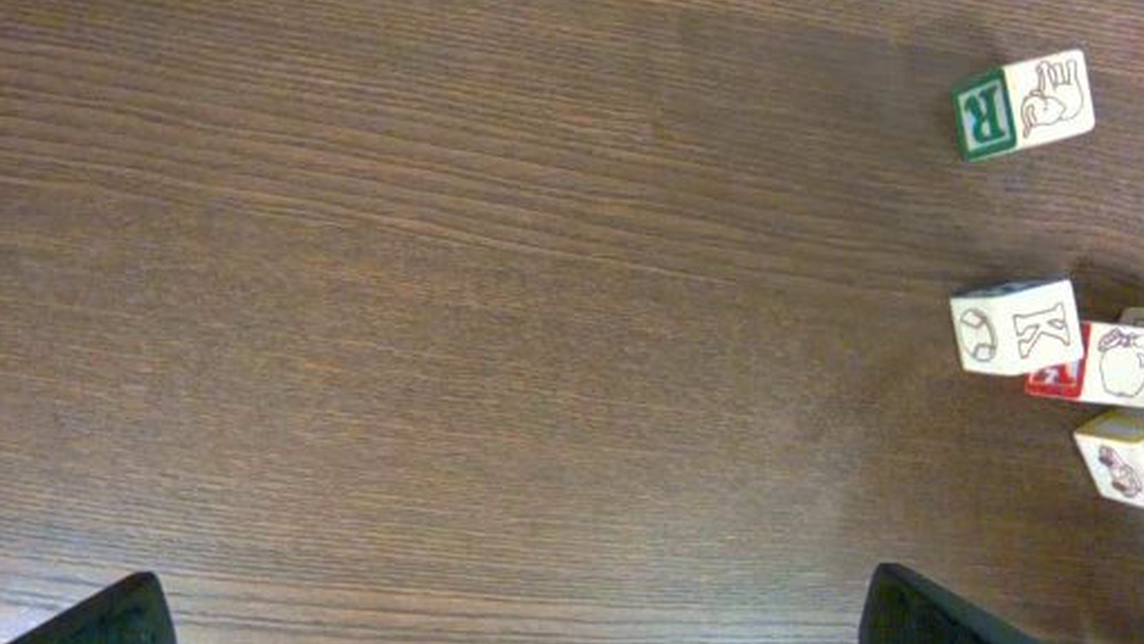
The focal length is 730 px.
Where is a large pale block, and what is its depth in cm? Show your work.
Location: (1017, 317)
Endpoints: (1007, 284), (1027, 371)
Apparent size = sqrt((1027 - 1007)^2 + (371 - 284)^2) = 89 px
Physical size ≈ 3.3 cm
Distance from the camera = focal length * physical size / apparent size = 730 * 3.3 / 89 = 27.1 cm
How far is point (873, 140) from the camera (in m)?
0.29
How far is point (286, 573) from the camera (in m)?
0.29
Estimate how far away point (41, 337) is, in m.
0.28
